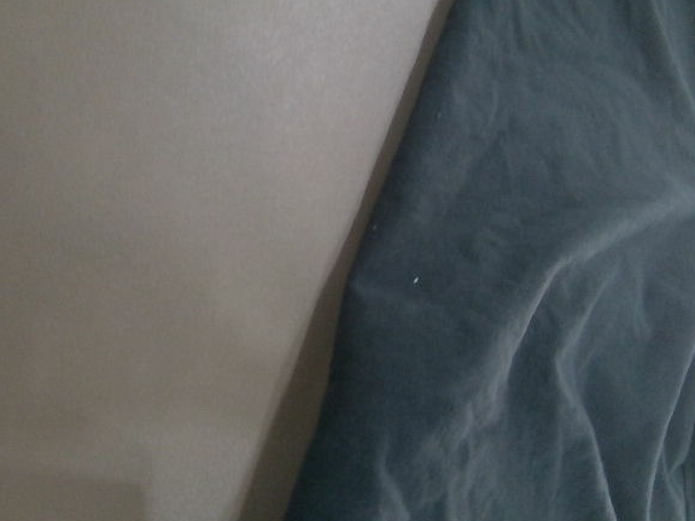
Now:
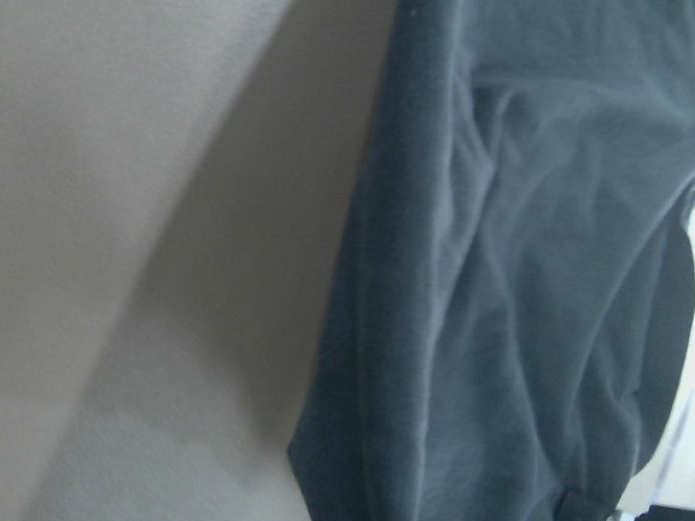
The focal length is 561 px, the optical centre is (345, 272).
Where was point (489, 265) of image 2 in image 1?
[562, 408]
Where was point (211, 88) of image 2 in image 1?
[285, 317]
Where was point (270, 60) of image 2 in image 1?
[334, 276]
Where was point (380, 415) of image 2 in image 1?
out of view
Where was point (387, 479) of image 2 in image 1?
out of view
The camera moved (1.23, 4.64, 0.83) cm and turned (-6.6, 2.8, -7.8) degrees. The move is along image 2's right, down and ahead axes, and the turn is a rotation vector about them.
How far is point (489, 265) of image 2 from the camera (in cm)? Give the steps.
Match in image 1: (562, 408)
Lens distortion: small
Corrected for the turn = (562, 408) rotated by (6.6, -2.8, 7.8) degrees = (511, 365)
Parallax in y = 365 - 265 = 100 px
Pixels from centre = 365 - 272 = 93 px
Depth = (focal length * move down - pixels from centre * move ahead) / parallax = (561 * 4.64 - 93 * 0.83) / 100 = (2603.04 - 77.19) / 100 = 2525.85 / 100 = 25.3 cm
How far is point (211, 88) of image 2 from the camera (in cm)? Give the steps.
Match in image 1: (285, 317)
Lens distortion: small
Corrected for the turn = (285, 317) rotated by (6.6, -2.8, 7.8) degrees = (256, 242)
Parallax in y = 242 - 88 = 154 px
Pixels from centre = 242 - 272 = -30 px
Depth = (focal length * move down - pixels from centre * move ahead) / parallax = (561 * 4.64 - (-30) * 0.83) / 154 = (2603.04 - (-24.9)) / 154 = 2627.94 / 154 = 17.1 cm
